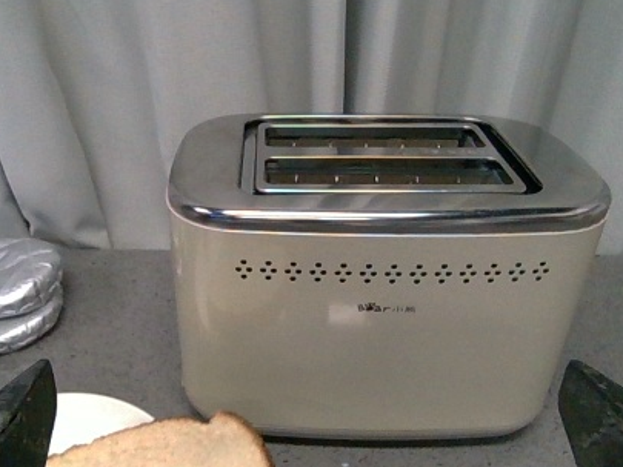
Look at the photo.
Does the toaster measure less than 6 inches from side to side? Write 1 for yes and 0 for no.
0
